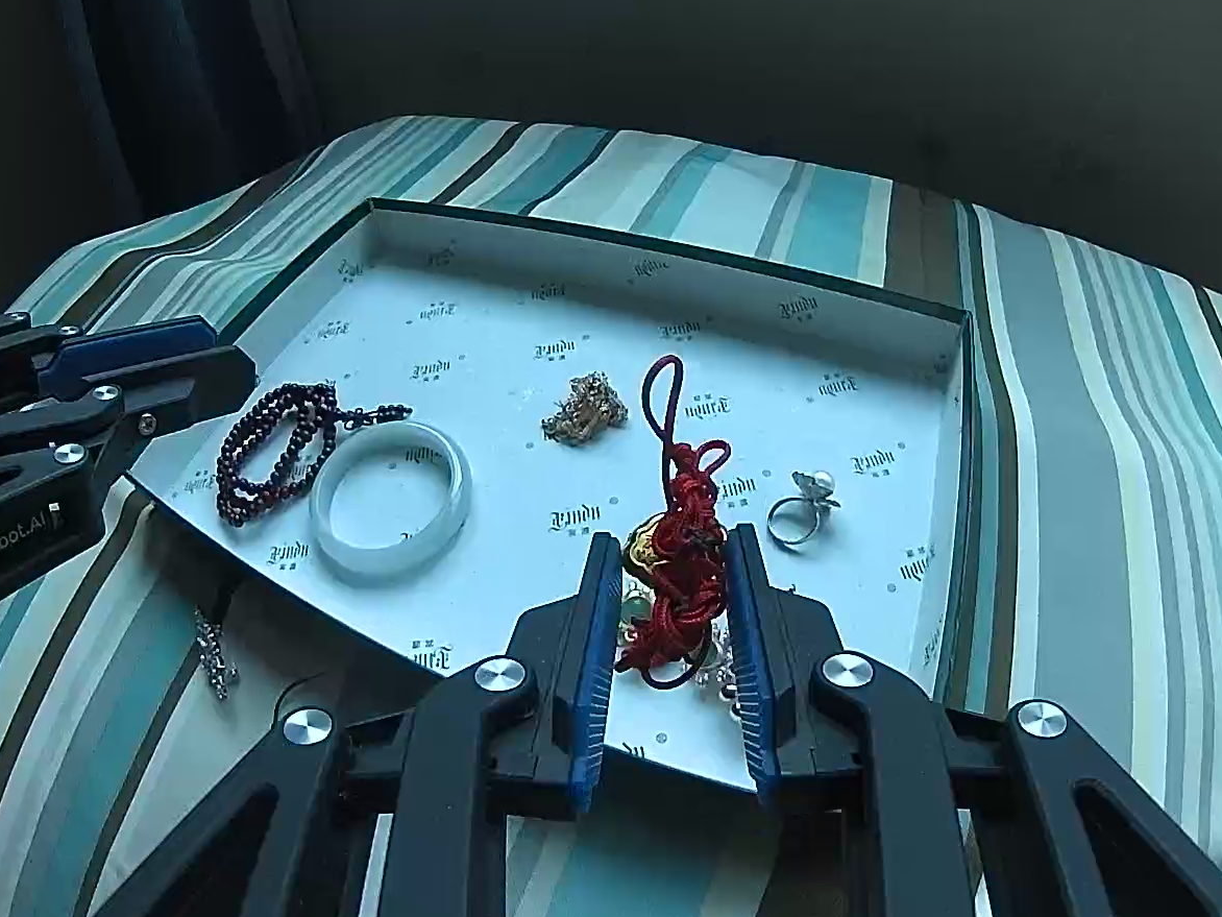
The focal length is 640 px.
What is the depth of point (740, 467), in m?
0.249
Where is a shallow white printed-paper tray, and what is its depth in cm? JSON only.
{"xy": [928, 332], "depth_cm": 27.2}
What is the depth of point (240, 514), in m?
0.217
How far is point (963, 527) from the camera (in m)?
0.192
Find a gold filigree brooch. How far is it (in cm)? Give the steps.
Location: (586, 408)
Edge pixels: (541, 428), (617, 394)
Apparent span = √((617 − 541)² + (428 − 394)²) = 83 px
Real span ≈ 3.5 cm
Distance = focal length × real span / apparent span = 640 × 3.5 / 83 = 27.0 cm
